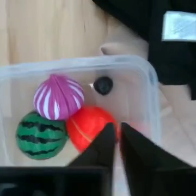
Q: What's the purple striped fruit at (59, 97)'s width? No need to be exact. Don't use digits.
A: Forty-eight millimetres
